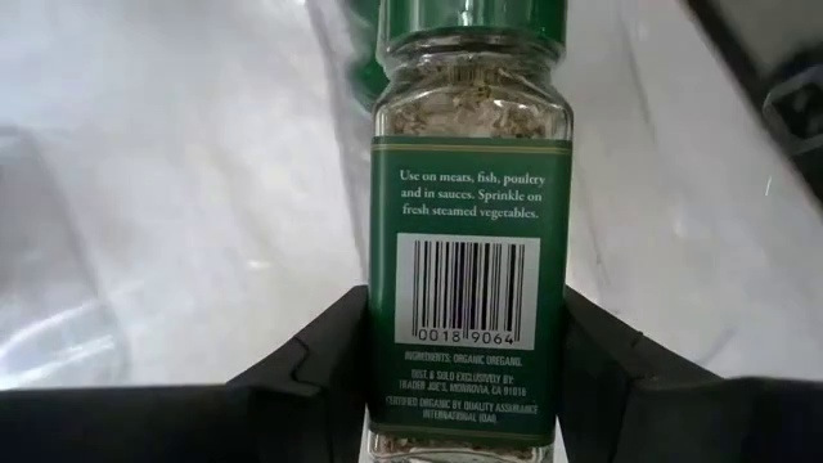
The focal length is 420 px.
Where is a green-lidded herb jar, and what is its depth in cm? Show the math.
Position in the image: (470, 220)
Edge pixels: (370, 229), (567, 233)
Span in pixels = √((567 − 370)² + (233 − 229)²) = 197 px
Real span ≈ 4.1 cm
Depth = focal length × real span ÷ span in pixels = 420 × 4.1 ÷ 197 = 8.7 cm
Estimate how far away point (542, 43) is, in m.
0.09
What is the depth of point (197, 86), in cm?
32.1
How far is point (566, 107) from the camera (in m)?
0.09
